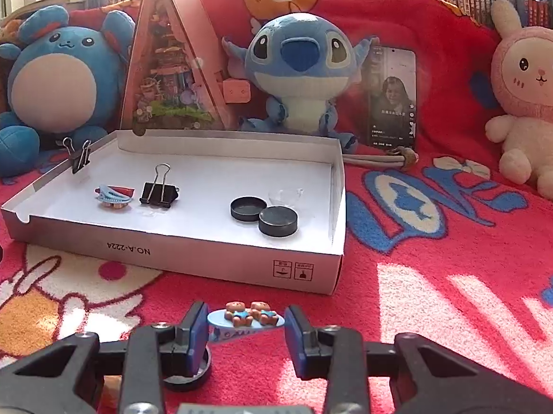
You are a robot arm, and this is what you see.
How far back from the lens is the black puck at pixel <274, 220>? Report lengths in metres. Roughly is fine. 0.29
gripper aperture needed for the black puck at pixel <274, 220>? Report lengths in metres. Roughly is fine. 0.03
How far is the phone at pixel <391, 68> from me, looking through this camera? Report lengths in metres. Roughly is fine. 0.46
